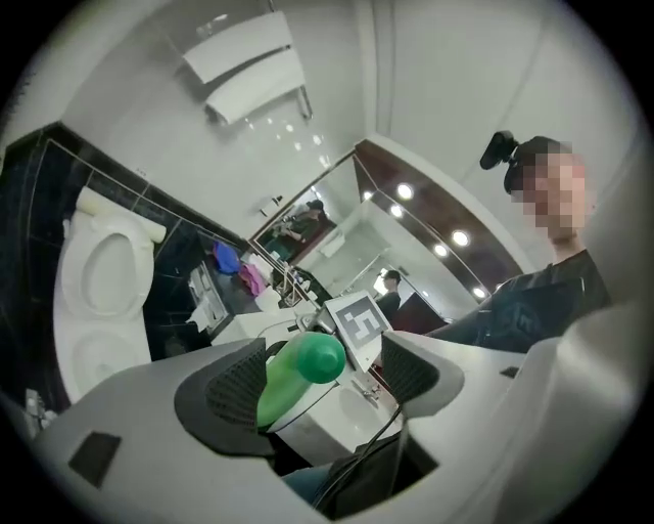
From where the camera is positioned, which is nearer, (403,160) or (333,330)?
(333,330)

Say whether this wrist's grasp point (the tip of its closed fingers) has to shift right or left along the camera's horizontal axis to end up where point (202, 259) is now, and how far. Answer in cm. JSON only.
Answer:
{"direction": "left", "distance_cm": 61.7}

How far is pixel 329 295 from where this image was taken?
8.257 ft

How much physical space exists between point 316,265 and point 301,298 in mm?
1455

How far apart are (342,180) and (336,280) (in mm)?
1657

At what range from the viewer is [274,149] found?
0.695 m

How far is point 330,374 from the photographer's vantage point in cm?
7.5

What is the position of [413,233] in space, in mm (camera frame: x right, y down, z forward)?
(822, -231, 1292)

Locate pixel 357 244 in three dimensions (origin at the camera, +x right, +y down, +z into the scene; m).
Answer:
(0.561, -0.252, 2.561)

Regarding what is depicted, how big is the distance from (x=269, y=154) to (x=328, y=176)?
1.803 ft

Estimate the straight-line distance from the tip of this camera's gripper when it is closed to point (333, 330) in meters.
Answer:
0.068

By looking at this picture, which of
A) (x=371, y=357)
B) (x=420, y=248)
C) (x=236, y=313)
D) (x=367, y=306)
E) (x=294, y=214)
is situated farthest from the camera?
(x=420, y=248)

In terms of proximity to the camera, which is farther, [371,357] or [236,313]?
[236,313]

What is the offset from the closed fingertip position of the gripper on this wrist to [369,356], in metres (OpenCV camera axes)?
(0.045, 0.060, 0.048)

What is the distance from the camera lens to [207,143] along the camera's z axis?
456 mm

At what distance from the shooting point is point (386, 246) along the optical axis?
2.514 meters

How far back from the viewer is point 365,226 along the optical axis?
256.3 centimetres

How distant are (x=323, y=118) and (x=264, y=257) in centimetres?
100.6

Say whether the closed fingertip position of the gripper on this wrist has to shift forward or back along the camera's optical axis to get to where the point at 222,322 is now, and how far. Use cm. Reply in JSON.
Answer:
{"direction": "forward", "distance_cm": 45.3}

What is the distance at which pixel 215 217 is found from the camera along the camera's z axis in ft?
2.429

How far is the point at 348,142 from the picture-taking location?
989 millimetres

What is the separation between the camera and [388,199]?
122.4 cm

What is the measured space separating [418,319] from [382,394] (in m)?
1.544

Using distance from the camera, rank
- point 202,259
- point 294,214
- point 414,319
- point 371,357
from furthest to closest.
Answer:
point 414,319
point 294,214
point 202,259
point 371,357

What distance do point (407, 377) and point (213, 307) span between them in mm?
768

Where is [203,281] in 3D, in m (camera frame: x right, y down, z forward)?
(-0.581, 0.112, 0.632)

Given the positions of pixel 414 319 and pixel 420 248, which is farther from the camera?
pixel 414 319
